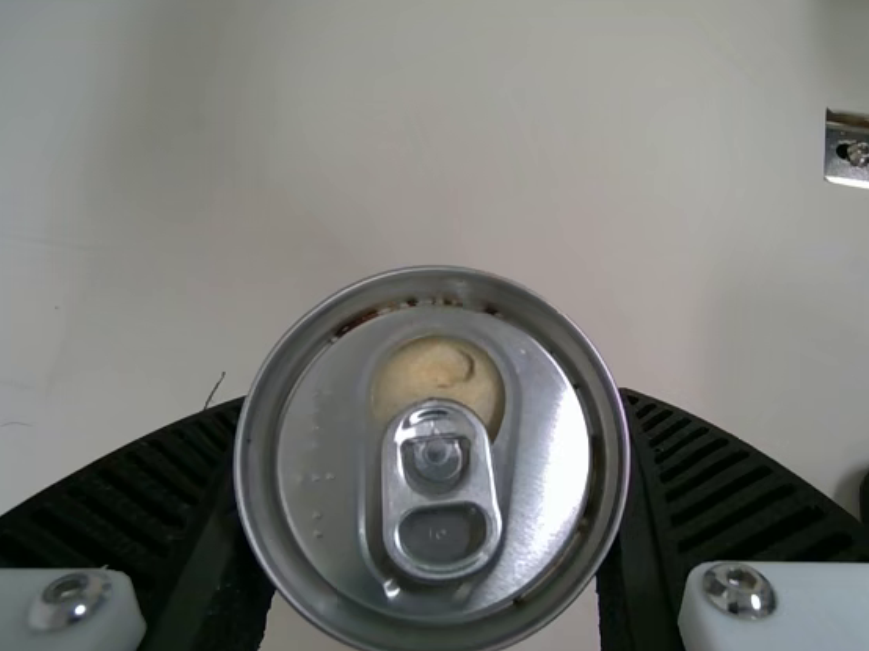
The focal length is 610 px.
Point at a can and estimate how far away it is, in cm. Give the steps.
Position in the image: (430, 454)
Edge pixels: (234, 464), (628, 464)
Apparent size = 628 - 234 = 394 px
Physical size ≈ 6.1 cm
Depth = focal length · physical size / apparent size = 610 · 6.1 / 394 = 9.4 cm
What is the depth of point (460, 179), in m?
0.269
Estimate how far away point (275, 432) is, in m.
0.097
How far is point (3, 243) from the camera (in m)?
0.262
